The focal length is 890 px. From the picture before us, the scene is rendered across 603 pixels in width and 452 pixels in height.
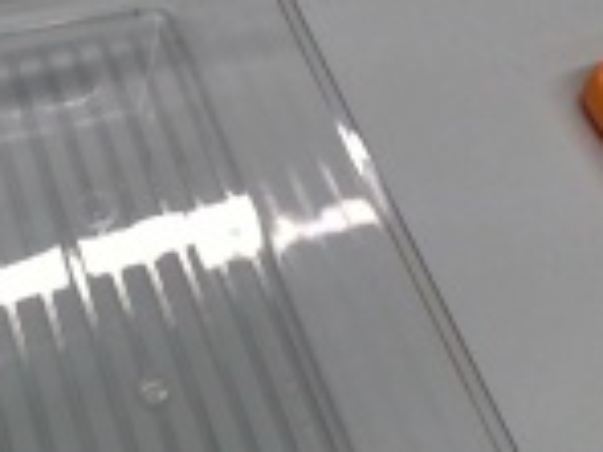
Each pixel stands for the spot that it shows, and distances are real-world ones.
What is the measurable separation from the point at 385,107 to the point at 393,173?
0.025m

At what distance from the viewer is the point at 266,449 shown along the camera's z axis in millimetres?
239

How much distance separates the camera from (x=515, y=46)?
1.076ft

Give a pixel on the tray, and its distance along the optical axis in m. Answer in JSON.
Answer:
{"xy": [181, 274], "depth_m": 0.255}

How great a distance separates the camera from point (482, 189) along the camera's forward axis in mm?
295

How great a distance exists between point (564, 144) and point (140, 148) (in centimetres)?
14.8

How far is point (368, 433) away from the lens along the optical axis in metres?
0.249

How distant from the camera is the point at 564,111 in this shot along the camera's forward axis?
319mm

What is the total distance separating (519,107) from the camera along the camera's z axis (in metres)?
0.315

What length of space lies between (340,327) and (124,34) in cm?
11.8

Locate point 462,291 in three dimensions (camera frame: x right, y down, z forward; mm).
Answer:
(49, 19, 276)

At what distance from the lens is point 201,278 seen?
256 mm

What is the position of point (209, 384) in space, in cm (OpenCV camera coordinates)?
(-2.5, 4.3, 24.3)

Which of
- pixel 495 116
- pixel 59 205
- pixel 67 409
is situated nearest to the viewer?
pixel 67 409

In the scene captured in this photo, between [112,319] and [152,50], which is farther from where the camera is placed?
[152,50]

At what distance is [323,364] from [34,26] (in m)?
0.141

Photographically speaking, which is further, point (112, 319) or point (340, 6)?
point (340, 6)

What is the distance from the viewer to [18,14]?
0.276 meters
